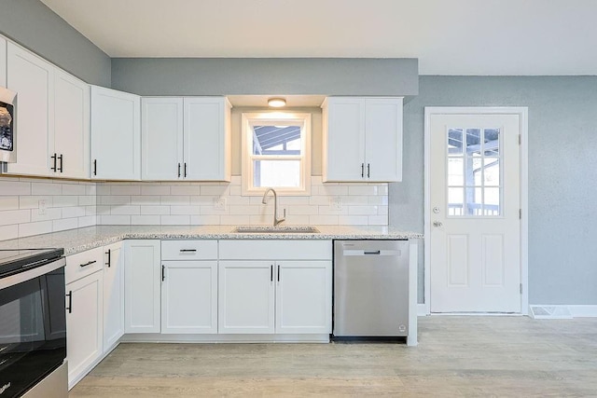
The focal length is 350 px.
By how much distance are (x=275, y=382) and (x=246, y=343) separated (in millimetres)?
621

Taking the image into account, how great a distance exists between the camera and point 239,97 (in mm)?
3064

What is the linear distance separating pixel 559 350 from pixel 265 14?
331 cm

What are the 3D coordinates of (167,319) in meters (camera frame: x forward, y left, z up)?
(2.69, 1.02, -0.94)

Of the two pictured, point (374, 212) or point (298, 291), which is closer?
point (298, 291)

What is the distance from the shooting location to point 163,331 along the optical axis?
106 inches

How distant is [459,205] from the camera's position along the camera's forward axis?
11.3 feet

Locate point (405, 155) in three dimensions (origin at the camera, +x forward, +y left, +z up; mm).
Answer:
(3426, -1059, 435)

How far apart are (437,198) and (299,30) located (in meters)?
2.06

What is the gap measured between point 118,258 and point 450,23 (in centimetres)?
295

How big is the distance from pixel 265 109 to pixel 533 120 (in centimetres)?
268

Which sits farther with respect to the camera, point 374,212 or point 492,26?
point 374,212

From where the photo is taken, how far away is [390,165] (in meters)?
3.04

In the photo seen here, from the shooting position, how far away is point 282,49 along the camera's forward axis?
2.86 metres

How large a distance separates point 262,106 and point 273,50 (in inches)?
24.2

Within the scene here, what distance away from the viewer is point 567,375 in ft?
7.55

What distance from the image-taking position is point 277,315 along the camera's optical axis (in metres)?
2.71

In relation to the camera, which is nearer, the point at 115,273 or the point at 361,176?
the point at 115,273

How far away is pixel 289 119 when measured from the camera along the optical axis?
135 inches

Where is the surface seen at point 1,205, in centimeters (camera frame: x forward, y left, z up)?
(222, 191, -4)

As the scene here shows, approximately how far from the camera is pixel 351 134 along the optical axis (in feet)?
9.93
